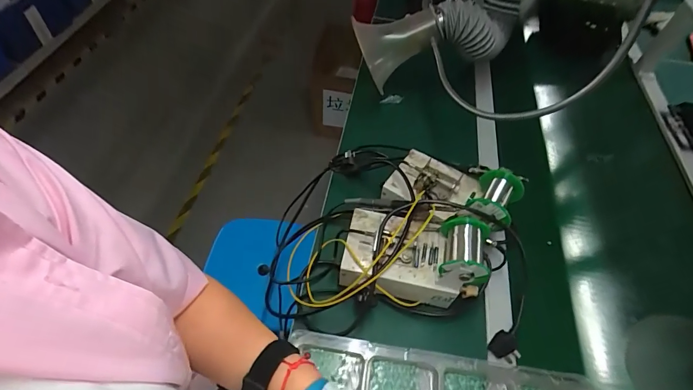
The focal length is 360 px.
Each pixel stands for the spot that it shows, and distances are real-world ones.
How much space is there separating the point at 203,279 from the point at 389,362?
27.6 centimetres

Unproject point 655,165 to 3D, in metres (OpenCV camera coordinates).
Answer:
(0.828, -0.079, 0.974)

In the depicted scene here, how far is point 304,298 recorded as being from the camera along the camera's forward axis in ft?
1.92

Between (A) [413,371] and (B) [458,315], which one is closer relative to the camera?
(A) [413,371]

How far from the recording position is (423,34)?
80.9cm

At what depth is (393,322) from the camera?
1.906 ft

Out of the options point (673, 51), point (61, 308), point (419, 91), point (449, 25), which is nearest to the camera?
point (61, 308)

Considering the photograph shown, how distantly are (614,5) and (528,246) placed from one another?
0.85 meters

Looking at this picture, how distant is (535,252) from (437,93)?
41.8cm

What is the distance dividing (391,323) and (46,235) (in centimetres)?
49.1

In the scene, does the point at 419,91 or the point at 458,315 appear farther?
the point at 419,91

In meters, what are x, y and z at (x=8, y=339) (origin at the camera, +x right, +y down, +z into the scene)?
(-0.146, 0.062, 0.157)

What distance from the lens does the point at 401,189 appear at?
643mm

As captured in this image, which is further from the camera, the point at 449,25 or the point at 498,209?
the point at 449,25

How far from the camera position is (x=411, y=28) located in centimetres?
78.7

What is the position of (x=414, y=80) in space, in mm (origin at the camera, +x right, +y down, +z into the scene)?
(165, -276, 879)

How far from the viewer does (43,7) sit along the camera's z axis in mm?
1834

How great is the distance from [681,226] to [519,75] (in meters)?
0.71

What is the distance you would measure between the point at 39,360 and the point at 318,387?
0.20 m

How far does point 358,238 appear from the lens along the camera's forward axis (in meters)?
0.57

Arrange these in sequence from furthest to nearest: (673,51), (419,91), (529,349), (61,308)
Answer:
1. (673,51)
2. (419,91)
3. (529,349)
4. (61,308)

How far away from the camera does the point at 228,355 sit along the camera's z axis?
0.34m

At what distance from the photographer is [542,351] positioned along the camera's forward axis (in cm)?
64.1
